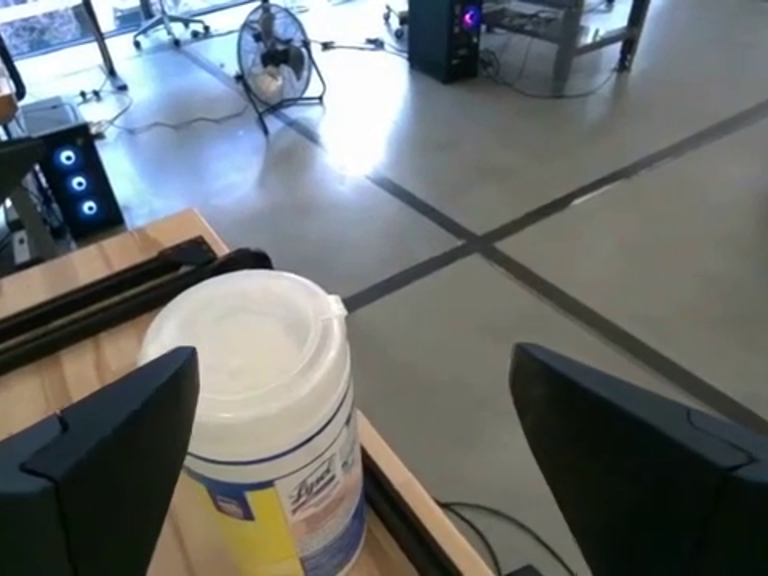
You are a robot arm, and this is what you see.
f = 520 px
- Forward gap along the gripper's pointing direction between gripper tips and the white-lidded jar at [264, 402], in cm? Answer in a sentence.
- Moving straight along its axis, the tool tip reaches the level of the white-lidded jar at [264, 402] after 10.5 cm.
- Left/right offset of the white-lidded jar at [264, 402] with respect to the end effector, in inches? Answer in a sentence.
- Laterally, the white-lidded jar at [264, 402] lies away from the gripper tips by 1.3 in to the left.
